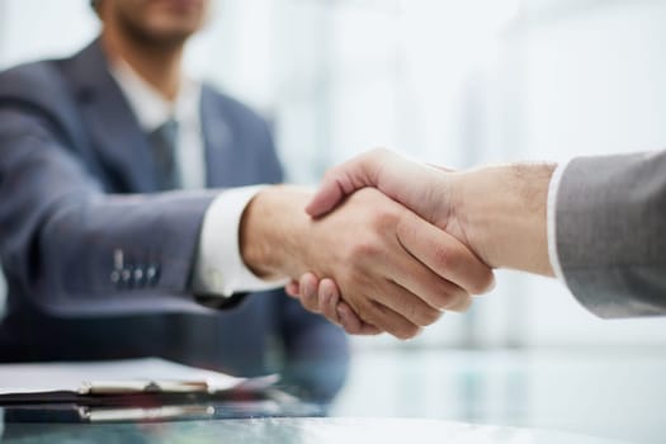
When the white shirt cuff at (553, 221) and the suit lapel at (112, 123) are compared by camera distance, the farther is the suit lapel.
